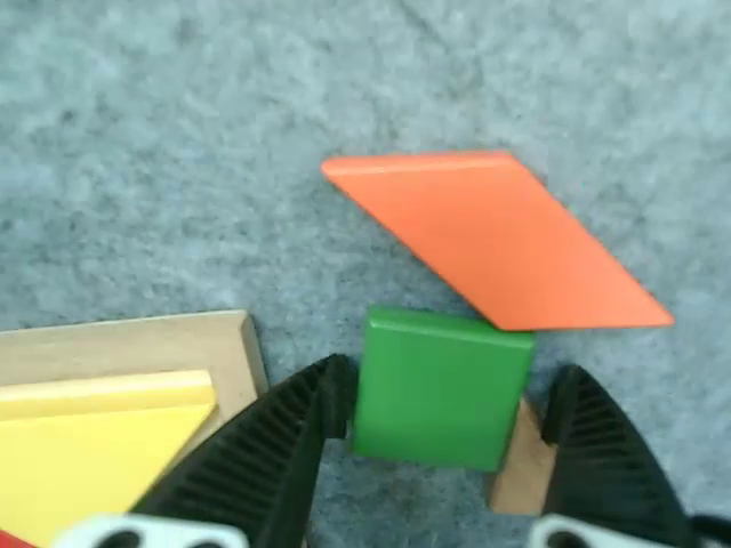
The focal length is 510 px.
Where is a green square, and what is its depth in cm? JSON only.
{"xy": [440, 389], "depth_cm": 11.0}
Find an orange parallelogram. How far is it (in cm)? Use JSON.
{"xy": [497, 240], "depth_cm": 9.7}
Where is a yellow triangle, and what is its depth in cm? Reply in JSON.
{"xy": [93, 451], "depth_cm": 12.1}
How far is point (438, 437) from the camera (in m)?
0.115
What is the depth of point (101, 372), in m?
0.112
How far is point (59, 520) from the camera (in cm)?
12.9
